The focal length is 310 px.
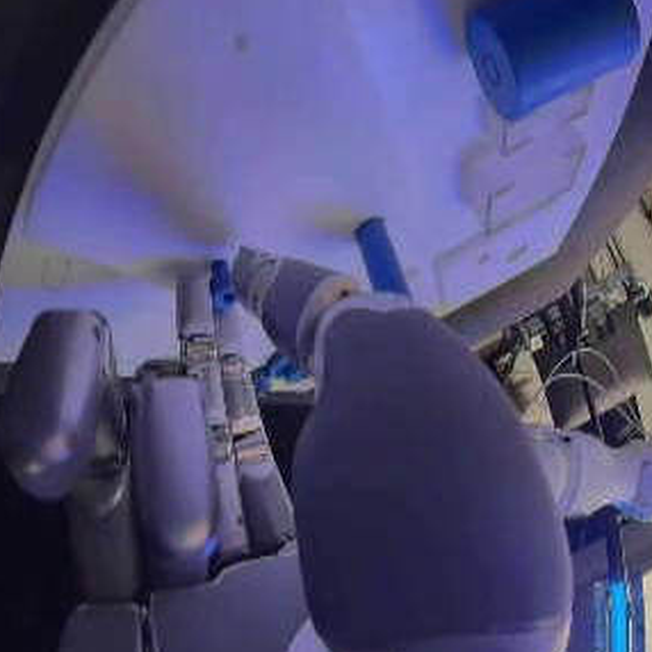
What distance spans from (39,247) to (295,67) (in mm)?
105

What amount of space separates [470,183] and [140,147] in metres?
0.162

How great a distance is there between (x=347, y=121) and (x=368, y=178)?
0.032 m

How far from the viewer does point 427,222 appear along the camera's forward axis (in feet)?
0.597

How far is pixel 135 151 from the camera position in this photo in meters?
0.081

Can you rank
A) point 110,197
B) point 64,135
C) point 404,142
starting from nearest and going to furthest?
point 64,135 < point 110,197 < point 404,142

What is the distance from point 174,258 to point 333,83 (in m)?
0.089

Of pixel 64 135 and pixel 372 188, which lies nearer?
pixel 64 135

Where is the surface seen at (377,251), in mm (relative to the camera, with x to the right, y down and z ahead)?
(23, -27, 138)

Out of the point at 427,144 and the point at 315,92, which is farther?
the point at 427,144

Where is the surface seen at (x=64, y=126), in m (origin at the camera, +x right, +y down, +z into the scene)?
(-0.073, -0.049, 0.062)

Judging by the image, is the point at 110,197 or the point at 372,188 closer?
the point at 110,197

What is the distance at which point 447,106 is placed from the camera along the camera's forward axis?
114mm

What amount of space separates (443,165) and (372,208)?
0.041 m

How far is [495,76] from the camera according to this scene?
0.082 meters

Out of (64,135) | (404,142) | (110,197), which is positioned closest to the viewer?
(64,135)

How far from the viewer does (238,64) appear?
77 mm

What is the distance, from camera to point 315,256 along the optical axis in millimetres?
173

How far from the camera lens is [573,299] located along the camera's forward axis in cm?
66.7

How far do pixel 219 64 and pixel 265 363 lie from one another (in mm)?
225

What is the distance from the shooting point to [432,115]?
11.7 centimetres

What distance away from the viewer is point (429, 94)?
10.8 cm

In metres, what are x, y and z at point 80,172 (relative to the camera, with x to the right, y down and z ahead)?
(-0.077, -0.042, 0.075)
